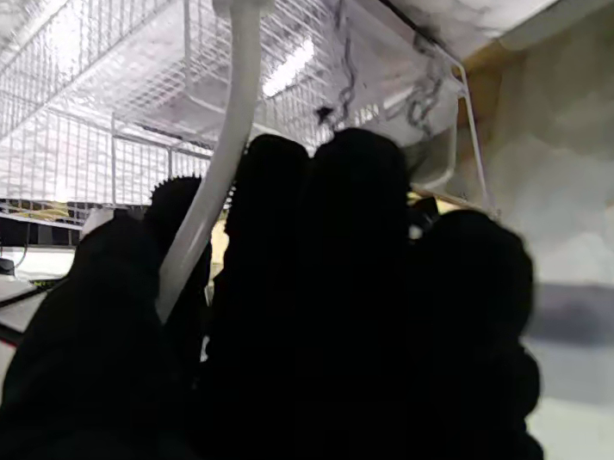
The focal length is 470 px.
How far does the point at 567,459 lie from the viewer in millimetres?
627

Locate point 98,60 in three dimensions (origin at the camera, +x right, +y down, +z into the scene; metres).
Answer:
(-0.140, -0.114, 0.298)

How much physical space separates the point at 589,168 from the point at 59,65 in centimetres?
65.4

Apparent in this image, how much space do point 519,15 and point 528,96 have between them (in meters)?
0.349

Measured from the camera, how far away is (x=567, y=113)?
737 mm

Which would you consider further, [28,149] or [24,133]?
[28,149]

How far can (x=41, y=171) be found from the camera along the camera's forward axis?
746mm

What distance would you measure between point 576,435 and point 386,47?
51.5 centimetres

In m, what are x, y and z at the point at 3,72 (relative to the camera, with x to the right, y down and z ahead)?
(-0.299, -0.156, 0.424)

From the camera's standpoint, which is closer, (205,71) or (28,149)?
(205,71)

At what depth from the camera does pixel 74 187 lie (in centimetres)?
84.4

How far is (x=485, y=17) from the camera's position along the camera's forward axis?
0.495 metres

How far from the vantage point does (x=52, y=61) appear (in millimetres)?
362

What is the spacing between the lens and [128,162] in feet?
2.419

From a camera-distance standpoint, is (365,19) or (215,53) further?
(215,53)

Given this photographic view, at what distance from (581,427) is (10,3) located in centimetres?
76.4

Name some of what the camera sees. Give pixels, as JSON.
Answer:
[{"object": "cord", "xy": [222, 166]}, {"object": "mesh drawer", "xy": [93, 78]}]

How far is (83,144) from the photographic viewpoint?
66.4 cm
